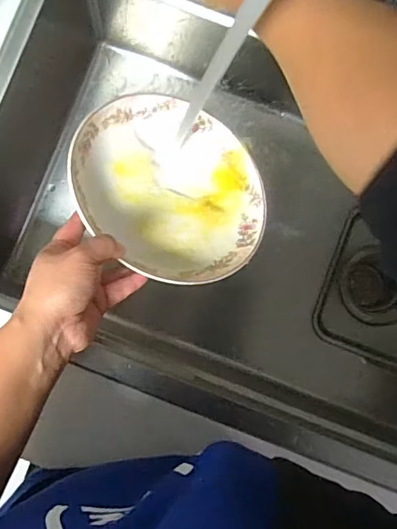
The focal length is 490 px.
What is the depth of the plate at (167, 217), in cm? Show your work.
Opposite edges: (68, 186), (264, 186)
Physical size ~ 18.9 cm
Size in the image = 264 - 68 = 196 px
Distance = focal length * physical size / size in the image = 490 * 18.9 / 196 = 47.2 cm
